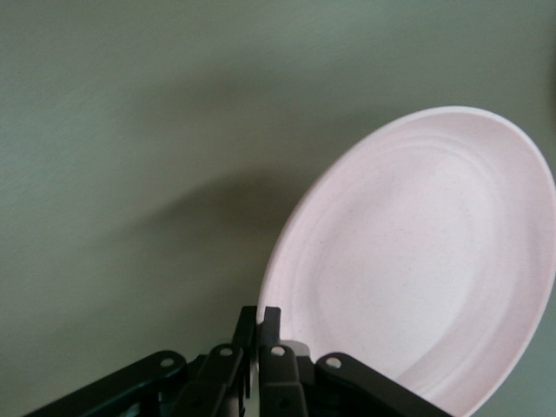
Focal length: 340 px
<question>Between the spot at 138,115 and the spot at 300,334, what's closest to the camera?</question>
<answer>spot at 300,334</answer>
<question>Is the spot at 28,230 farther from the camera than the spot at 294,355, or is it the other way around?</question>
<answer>spot at 28,230</answer>
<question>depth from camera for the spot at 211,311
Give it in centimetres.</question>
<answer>28.1</answer>
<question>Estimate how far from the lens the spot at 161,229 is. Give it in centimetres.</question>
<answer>25.0</answer>
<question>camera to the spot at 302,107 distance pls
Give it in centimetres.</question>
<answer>26.3</answer>
